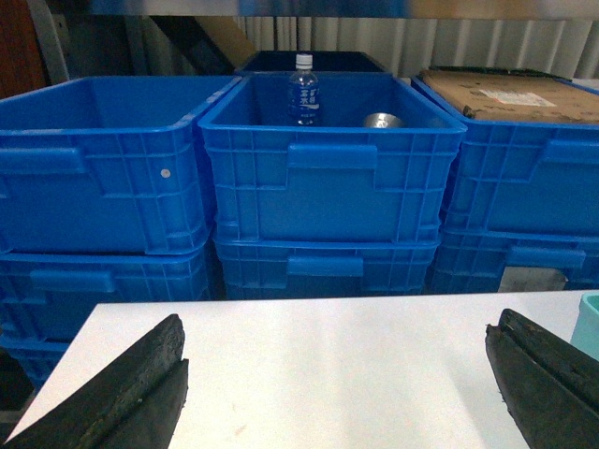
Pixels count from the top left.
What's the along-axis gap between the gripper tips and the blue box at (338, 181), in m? Roughly 0.356 metres ahead of the tips.
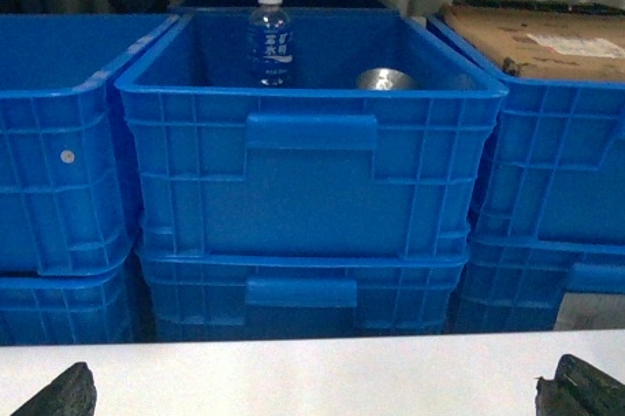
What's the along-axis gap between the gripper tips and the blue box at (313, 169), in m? Roughly 0.356 metres ahead of the tips.
